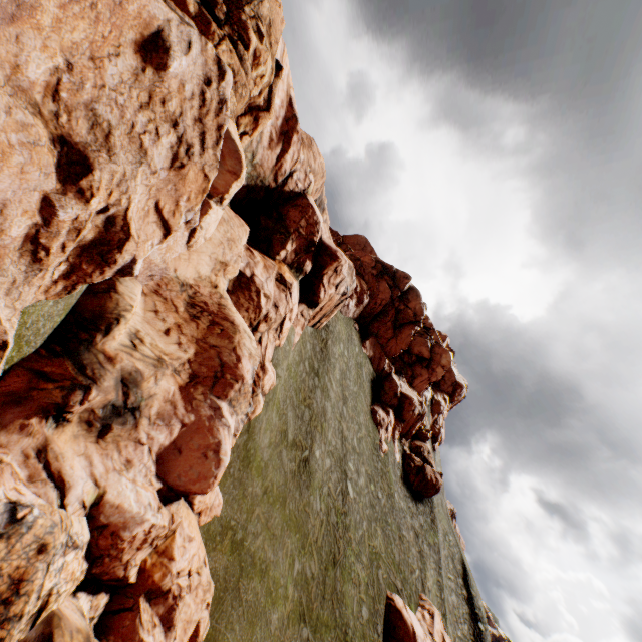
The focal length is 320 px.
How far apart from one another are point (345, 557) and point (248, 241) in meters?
24.8

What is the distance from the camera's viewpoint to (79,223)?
591 centimetres

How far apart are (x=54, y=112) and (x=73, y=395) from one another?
18.0 feet

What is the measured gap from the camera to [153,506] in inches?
339

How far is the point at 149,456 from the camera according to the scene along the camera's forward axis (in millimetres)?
9008

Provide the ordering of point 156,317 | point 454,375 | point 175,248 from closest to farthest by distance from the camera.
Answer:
1. point 156,317
2. point 175,248
3. point 454,375

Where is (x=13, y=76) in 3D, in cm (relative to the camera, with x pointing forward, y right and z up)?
(434, -416, 330)

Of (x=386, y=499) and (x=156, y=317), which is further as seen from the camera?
(x=386, y=499)

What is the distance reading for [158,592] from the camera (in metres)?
10.1

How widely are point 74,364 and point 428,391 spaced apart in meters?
63.1

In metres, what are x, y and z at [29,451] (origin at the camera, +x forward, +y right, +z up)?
(6.68, -6.06, -2.72)

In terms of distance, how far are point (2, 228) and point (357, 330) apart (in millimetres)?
39366

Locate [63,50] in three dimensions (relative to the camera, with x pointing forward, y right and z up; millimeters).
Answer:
(4605, -3692, 3879)

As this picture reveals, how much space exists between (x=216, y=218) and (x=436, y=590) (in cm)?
4759

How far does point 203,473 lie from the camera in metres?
9.85

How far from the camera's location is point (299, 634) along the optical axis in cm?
1855

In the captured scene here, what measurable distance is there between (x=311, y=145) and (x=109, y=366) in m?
21.3

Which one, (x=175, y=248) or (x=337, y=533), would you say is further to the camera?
(x=337, y=533)

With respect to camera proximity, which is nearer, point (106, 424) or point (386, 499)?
point (106, 424)

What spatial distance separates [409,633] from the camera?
26719 mm

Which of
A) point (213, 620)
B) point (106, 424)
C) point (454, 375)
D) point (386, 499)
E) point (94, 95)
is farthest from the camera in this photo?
point (454, 375)

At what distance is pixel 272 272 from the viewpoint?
62.8ft

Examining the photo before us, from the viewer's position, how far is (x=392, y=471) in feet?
136
